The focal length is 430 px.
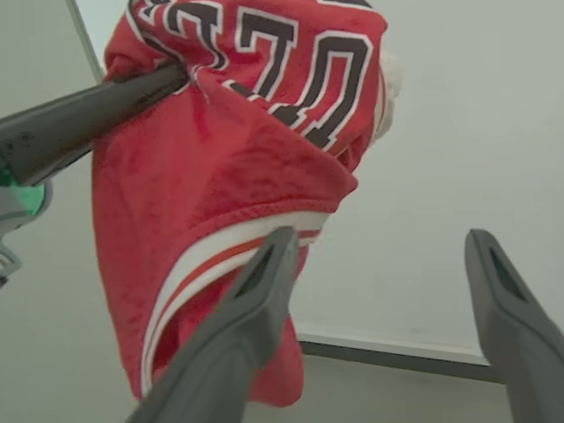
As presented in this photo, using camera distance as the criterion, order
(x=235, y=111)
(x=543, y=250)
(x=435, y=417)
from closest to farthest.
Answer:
(x=235, y=111) → (x=543, y=250) → (x=435, y=417)

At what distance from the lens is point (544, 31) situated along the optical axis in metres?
0.486

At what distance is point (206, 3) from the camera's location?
0.612 ft

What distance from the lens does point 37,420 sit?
2.524 ft

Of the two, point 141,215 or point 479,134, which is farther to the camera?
point 479,134

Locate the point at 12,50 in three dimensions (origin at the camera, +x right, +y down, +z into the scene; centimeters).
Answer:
(-36.7, -22.4, 68.2)

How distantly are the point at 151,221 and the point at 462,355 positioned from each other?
0.746 meters

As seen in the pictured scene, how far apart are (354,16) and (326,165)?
2.53 inches

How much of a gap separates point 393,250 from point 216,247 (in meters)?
0.662

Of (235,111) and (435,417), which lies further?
(435,417)

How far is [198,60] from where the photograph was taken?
19.5cm

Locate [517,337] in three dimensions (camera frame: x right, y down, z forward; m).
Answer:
(0.041, 0.022, 0.067)

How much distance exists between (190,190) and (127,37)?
81 millimetres

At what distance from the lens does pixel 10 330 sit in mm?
756

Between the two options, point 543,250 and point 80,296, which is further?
point 80,296

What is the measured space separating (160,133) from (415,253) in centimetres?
63.4

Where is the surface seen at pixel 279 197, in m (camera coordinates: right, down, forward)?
(-0.001, -0.005, 0.165)

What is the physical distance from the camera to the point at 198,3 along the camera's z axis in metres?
0.188

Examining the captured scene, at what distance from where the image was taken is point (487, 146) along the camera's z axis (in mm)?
590

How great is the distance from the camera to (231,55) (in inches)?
7.27

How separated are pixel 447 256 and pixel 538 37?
378 mm

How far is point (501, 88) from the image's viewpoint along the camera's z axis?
1.796ft

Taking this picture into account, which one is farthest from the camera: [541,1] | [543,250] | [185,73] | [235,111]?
[543,250]
